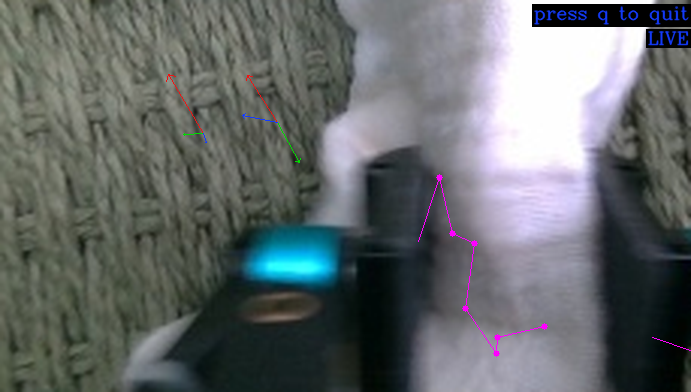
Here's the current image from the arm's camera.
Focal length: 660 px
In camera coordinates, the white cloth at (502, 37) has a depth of 3.4 inches.
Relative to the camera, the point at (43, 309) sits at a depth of 5.2 inches.
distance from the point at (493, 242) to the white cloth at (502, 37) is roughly 1.1 inches
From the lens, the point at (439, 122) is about 3.6 inches away.
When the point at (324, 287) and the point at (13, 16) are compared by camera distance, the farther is the point at (13, 16).
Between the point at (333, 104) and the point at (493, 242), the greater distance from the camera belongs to the point at (333, 104).
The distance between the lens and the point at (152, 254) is 5.1 inches.
